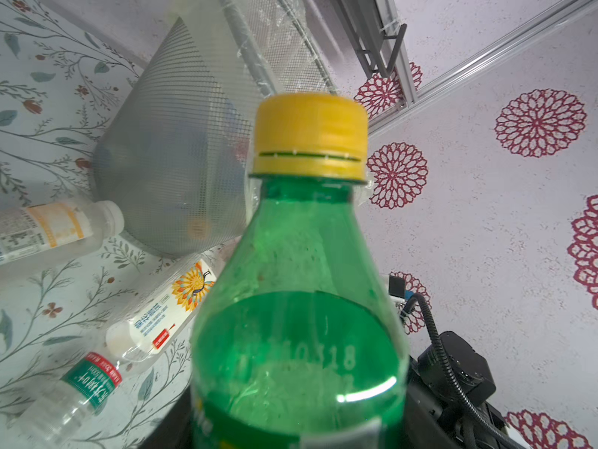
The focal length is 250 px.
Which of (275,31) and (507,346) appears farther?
(507,346)

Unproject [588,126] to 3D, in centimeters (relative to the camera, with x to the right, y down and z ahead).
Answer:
(66.9, -21.2, 58.4)

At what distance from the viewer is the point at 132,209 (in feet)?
0.99

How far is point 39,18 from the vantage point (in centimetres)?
34.0

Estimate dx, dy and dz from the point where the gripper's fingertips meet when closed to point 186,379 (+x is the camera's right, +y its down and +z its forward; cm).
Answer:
(-3.7, -0.1, -0.8)

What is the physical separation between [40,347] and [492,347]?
0.85 meters

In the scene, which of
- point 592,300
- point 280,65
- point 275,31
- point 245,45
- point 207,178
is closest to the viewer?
point 245,45

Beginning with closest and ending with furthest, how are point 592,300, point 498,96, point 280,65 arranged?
point 280,65, point 592,300, point 498,96

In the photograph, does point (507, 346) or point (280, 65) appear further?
point (507, 346)

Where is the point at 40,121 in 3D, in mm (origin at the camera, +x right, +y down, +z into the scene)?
(-312, -117, 300)

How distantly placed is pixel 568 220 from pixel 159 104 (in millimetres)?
838

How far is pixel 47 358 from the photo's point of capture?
0.24 m

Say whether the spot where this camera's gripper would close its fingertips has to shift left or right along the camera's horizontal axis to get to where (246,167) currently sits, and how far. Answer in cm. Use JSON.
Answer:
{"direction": "left", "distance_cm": 4.6}

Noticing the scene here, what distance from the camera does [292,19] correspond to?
340 millimetres

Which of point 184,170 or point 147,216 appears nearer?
point 184,170

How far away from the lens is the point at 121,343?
9.67 inches

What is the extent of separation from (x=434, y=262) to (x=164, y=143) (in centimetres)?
72.5

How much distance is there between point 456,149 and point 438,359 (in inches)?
24.79

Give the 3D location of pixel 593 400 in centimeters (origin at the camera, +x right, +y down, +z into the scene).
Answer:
(61.9, 34.5, 53.5)

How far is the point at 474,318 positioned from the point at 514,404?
0.606 ft

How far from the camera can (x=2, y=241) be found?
199 mm

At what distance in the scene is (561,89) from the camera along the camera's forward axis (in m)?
0.62

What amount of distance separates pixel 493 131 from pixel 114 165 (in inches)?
33.62

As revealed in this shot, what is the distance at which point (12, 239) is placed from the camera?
20.4cm

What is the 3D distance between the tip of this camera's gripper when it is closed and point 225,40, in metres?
0.19

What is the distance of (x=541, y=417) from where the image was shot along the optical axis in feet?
1.88

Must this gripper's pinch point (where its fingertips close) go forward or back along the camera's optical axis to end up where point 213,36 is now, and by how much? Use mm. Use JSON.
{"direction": "forward", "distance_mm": 82}
